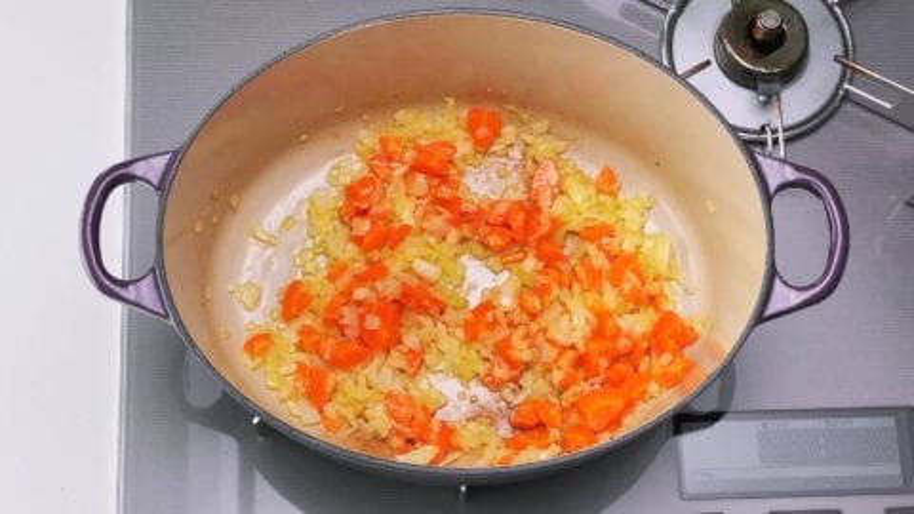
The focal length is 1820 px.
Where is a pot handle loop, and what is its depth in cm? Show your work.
Position in the image: (836, 237)
Endpoints: (802, 166), (808, 305)
Size in pixels = sqrt((808 - 802)**2 + (305 - 166)**2) = 139 px
Actual size ~ 6.7 cm
Depth = focal length * actual size / size in pixels = 1820 * 6.7 / 139 = 87.7 cm
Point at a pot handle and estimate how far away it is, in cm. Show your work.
Position in the image: (92, 229)
Endpoints: (122, 162), (122, 301)
Size in pixels = 301 - 162 = 139 px
Actual size ~ 6.6 cm
Depth = focal length * actual size / size in pixels = 1820 * 6.6 / 139 = 86.4 cm
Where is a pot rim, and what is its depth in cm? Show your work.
Position in the image: (452, 471)
Endpoints: (166, 299), (772, 254)
Size in pixels = sqrt((772 - 166)**2 + (299 - 254)**2) = 608 px
Actual size ~ 28.3 cm
Depth = focal length * actual size / size in pixels = 1820 * 28.3 / 608 = 84.7 cm
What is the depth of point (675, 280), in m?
0.97
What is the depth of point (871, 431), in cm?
94.2
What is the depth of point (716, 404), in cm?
94.5
